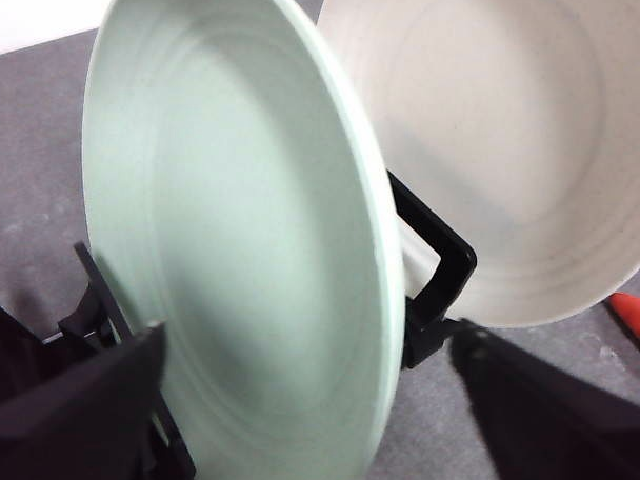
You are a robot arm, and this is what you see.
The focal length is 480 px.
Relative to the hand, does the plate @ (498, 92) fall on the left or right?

Right.

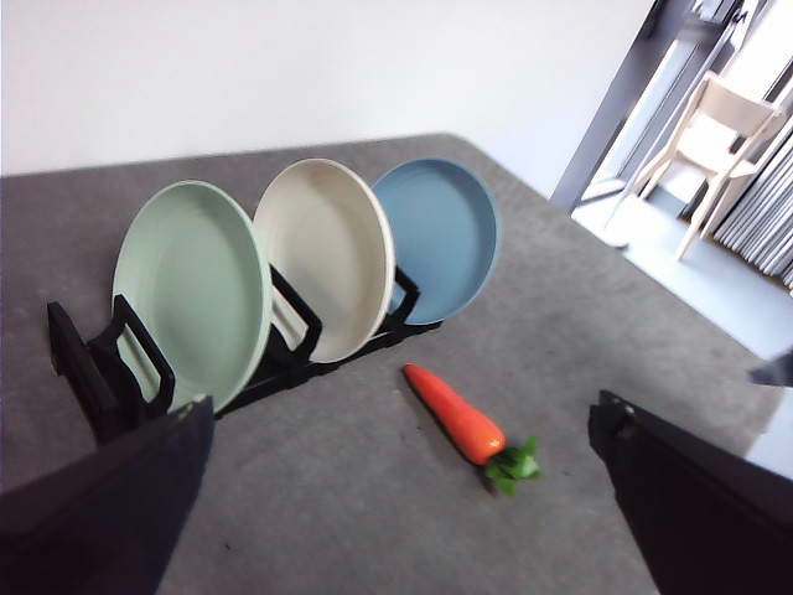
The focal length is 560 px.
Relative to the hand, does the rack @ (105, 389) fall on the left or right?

Left.

